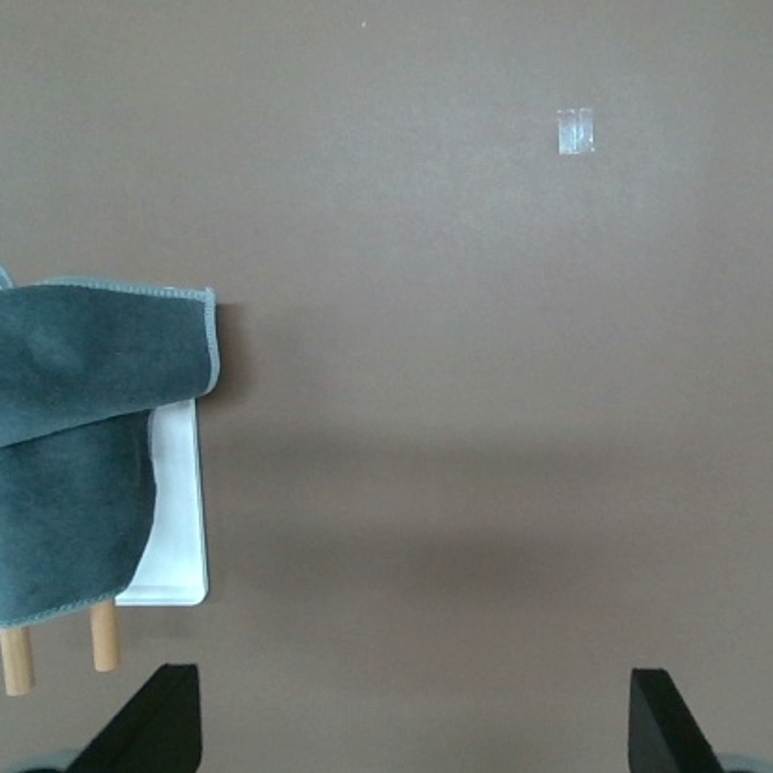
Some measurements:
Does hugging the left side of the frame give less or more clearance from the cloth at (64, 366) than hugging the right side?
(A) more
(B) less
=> (B)
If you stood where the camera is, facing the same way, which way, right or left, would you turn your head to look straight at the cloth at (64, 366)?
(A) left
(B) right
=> (A)
